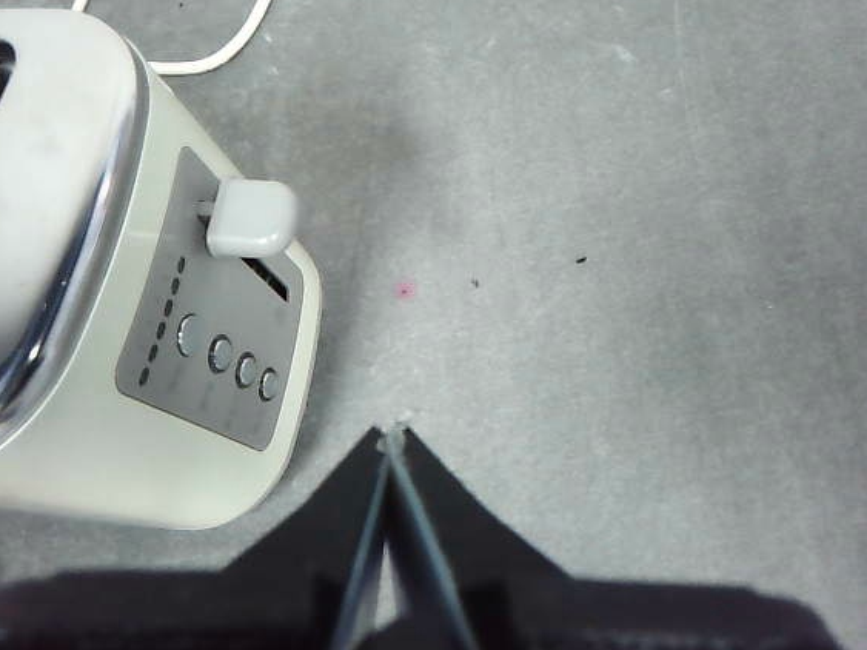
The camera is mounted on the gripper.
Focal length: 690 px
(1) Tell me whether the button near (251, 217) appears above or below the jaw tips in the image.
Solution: above
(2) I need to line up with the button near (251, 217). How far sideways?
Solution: left by 5.0cm
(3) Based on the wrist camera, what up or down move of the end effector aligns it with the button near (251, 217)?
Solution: up by 1.5cm
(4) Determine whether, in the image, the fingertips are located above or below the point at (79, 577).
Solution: above
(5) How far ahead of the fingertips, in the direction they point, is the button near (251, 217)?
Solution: ~11.4cm
